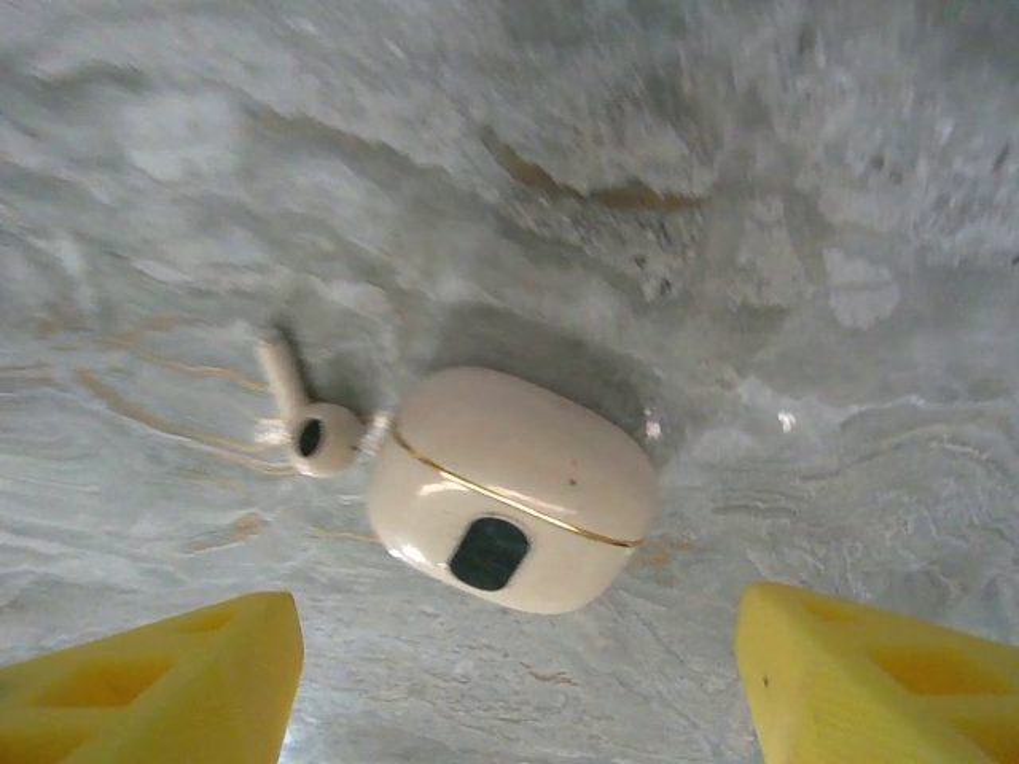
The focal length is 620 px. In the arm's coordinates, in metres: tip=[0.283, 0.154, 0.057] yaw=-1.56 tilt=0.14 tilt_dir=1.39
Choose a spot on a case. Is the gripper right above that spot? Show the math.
Case: pixel (513, 486)
Spot straight below the gripper: (532, 533)
Gap right in the image ≈ -0.004 m
Gap up in the image ≈ 0.009 m
Image right, in the arm's axes = (cos(yaw), sin(yaw)) = (cos(-1.56), sin(-1.56)) = (0.011, -1.000)
Image up, in the arm's axes = (-sin(yaw), cos(yaw)) = (1.000, 0.011)
Move = gap right · image right + gap up · image up = -0.004 · (0.011, -1.000) + 0.009 · (1.000, 0.011) = (0.009, 0.004) m
Target = tip + move = (0.283, 0.154) + (0.009, 0.004) = (0.292, 0.158) m
Distance to move = √(0.009² + 0.004²) = 0.010 m
Lined up (within 0.02 m)? 0.010 < 0.02, so yes
